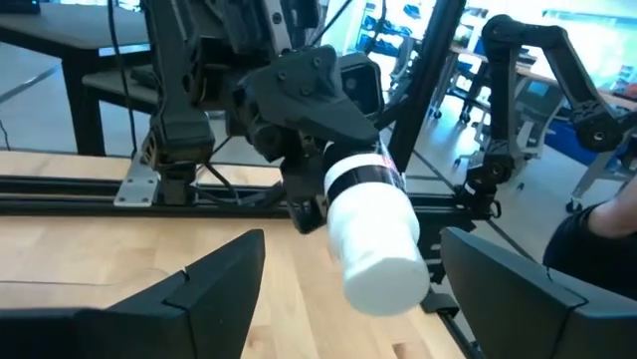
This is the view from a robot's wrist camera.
(1) Camera-to-larger white bottle range in mm? Leave out the unit.
Solution: 111
(2) Tell me the gap between the fingertips and the white cap. (in mm) Leave out the unit.
Solution: 17
(3) In the gripper's frame of reference, is the larger white bottle up or down from the jaws' axis, and how much in mm?
Solution: up 5
(4) Find the left/right offset of the larger white bottle relative to the tips of the gripper. (in mm)
Solution: right 8
